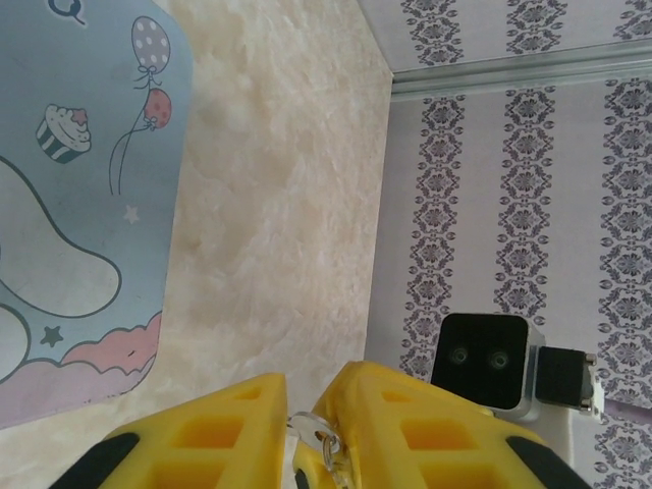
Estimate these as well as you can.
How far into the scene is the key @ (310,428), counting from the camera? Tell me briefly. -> Maybe 0.106m.
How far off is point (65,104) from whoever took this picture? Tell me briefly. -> About 0.106m.
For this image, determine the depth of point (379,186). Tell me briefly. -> Estimated at 0.615m.
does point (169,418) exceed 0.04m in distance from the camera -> Yep.
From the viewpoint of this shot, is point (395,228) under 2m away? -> Yep.
